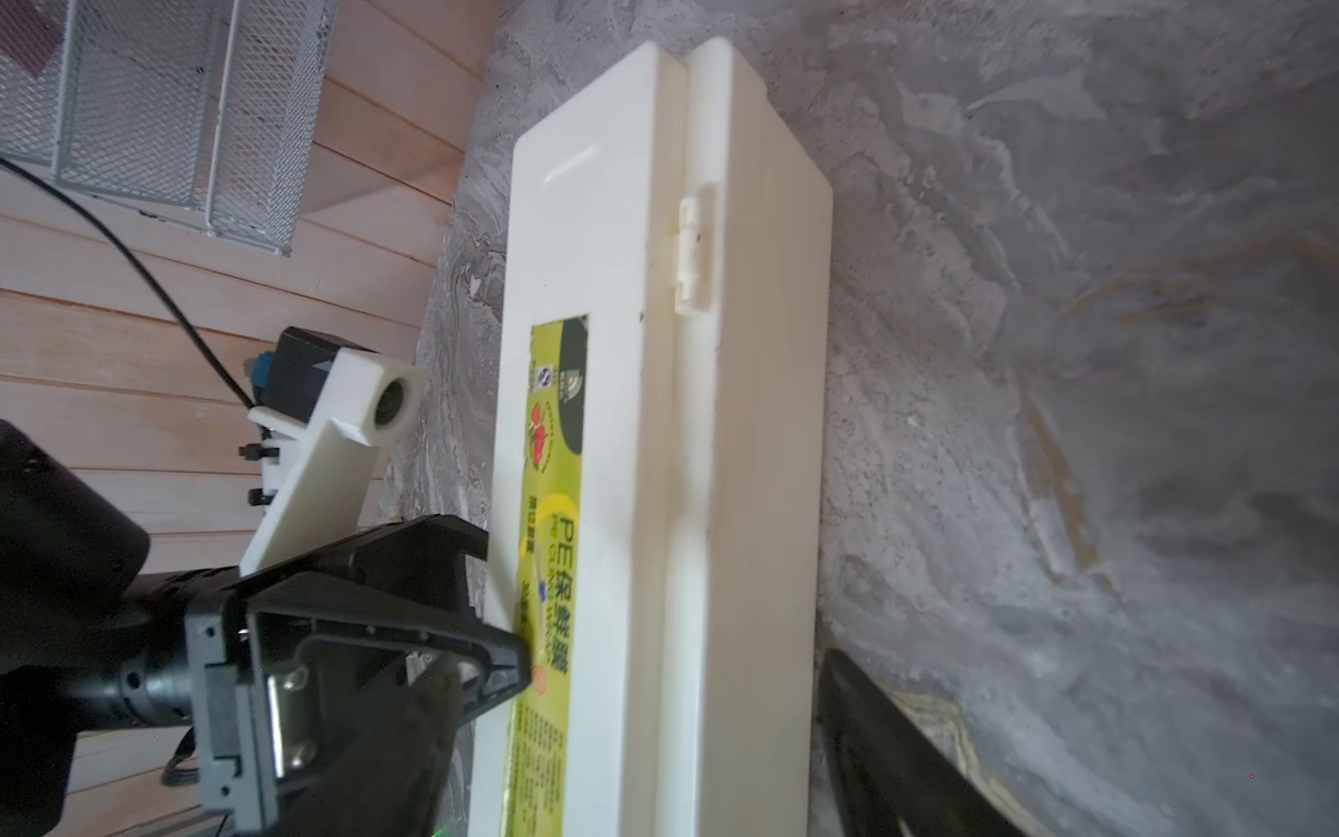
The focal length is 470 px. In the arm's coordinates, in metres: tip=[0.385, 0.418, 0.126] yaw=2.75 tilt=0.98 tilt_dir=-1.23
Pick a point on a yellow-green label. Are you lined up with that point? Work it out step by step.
Yellow-green label: at (555, 405)
Where the gripper would land if lowered straight down: (854, 609)
Offset right in the image ~ -0.051 m
Offset up in the image ~ 0.062 m
Image right, in the arm's axes = (cos(yaw), sin(yaw)) = (cos(2.75), sin(2.75)) = (-0.924, 0.382)
Image up, in the arm's axes = (-sin(yaw), cos(yaw)) = (-0.382, -0.924)
Move = offset right * image right + offset up * image up = -0.051 * (-0.924, 0.382) + 0.062 * (-0.382, -0.924) = (0.023, -0.077) m
Target = tip + move = (0.385, 0.418) + (0.023, -0.077) = (0.408, 0.341) m
Length of the move = sqrt(0.023**2 + (-0.077)**2) = 0.080 m
Lined up (within 0.02 m)? 0.080 >= 0.02, so no
